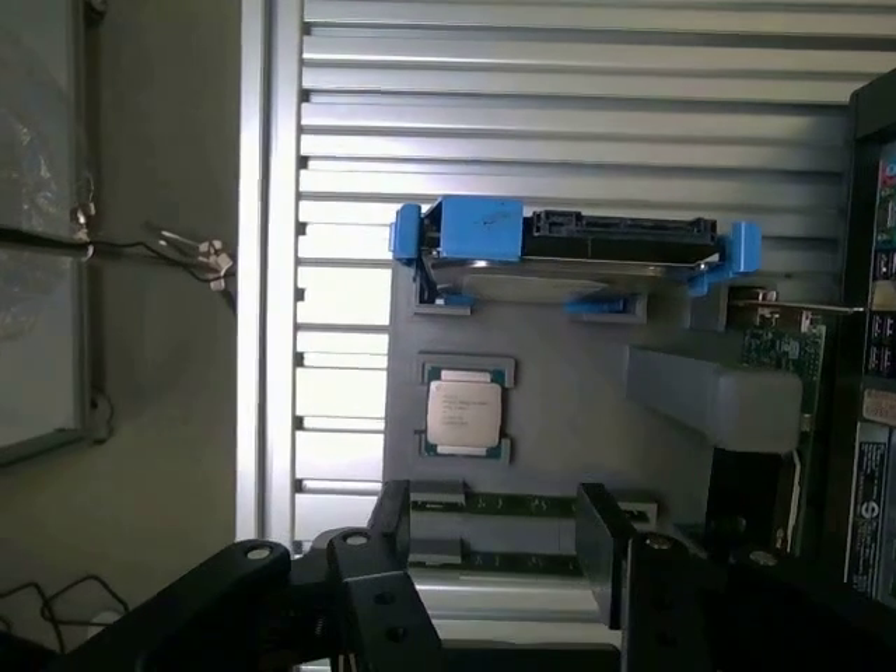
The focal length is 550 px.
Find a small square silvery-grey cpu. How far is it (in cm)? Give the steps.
Position in the image: (462, 409)
Edge pixels: (427, 412), (499, 415)
Size in pixels = √((499 − 427)² + (415 − 412)²) = 72 px
Real size ≈ 4.2 cm
Distance from the camera = focal length × real size / size in pixels = 550 × 4.2 / 72 = 32.1 cm
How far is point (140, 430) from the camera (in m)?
1.178
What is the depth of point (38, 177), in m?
0.974
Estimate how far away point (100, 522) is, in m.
1.196
